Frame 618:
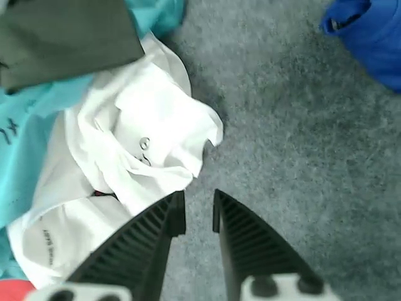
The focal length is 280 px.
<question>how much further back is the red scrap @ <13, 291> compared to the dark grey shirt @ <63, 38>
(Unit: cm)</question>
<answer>4.7</answer>
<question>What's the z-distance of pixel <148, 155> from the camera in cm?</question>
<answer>24.7</answer>
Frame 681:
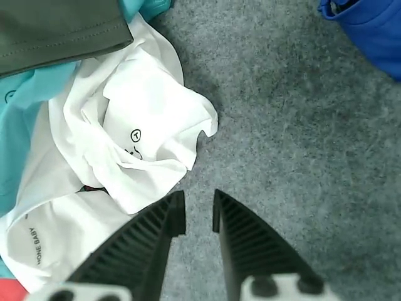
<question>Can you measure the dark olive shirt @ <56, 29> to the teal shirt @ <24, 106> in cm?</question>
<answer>5.6</answer>
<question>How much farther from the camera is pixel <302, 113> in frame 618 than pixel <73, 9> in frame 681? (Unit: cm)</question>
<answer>6.0</answer>
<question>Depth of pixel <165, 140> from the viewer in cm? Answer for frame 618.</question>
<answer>23.8</answer>
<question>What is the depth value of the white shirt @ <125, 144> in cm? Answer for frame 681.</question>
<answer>23.8</answer>
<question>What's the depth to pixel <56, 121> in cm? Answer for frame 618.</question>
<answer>21.3</answer>
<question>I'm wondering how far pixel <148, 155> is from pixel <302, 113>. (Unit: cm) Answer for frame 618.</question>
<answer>14.1</answer>
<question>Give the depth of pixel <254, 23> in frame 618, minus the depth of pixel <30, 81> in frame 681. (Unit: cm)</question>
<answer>7.6</answer>
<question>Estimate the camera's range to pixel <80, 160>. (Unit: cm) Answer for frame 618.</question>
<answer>22.5</answer>
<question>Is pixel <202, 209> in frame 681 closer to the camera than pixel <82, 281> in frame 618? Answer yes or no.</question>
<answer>No</answer>
